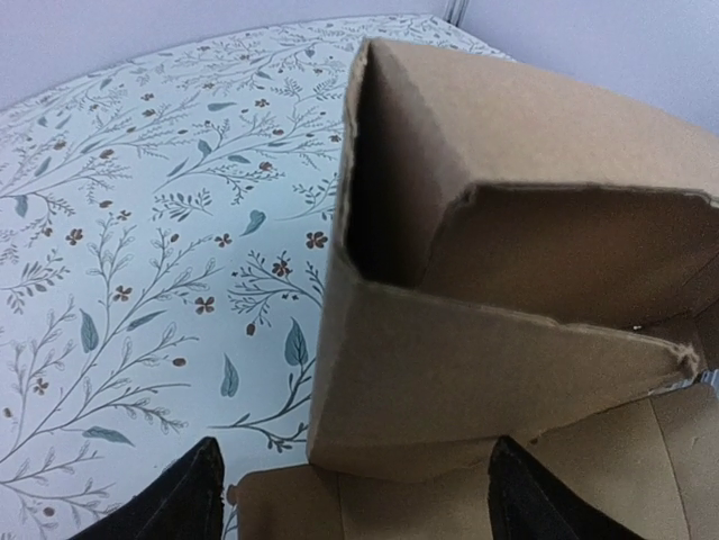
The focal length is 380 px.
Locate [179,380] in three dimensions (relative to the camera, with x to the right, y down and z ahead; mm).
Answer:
(-105, 69, 204)

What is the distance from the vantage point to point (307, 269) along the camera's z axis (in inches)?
10.37

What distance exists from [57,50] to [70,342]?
42.9 cm

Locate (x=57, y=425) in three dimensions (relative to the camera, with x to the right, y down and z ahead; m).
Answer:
(-0.181, 0.098, 0.170)

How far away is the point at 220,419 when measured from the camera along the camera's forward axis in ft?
0.64

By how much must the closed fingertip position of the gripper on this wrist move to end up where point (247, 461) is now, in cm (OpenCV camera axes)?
(-5.9, 5.4, 9.1)

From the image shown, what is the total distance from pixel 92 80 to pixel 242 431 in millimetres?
493

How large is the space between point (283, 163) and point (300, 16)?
0.40 m

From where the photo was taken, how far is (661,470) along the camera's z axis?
0.20 metres

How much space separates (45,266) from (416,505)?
0.31 m

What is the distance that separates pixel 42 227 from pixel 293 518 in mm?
297

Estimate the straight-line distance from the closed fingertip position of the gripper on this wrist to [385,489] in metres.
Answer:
0.12

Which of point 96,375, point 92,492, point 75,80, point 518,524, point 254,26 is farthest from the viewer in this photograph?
point 254,26

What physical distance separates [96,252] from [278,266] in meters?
0.14

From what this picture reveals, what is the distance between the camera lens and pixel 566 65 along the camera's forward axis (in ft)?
1.87

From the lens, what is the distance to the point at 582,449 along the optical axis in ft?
0.67

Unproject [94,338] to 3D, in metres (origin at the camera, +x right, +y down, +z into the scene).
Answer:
(-0.171, 0.048, 0.208)

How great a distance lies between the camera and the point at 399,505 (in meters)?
0.18

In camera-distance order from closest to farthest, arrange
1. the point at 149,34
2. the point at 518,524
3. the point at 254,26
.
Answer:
1. the point at 518,524
2. the point at 149,34
3. the point at 254,26

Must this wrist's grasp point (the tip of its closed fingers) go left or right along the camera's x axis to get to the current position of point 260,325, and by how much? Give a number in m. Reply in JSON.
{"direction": "left", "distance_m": 0.061}

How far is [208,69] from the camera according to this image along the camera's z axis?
423mm

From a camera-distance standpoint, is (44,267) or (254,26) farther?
(254,26)

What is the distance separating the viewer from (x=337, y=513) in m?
0.17

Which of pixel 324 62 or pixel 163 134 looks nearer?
pixel 163 134

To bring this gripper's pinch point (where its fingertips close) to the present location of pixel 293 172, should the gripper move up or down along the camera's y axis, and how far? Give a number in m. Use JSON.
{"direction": "up", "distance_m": 0.131}

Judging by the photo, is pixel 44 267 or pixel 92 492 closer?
pixel 92 492

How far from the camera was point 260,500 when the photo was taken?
0.17m
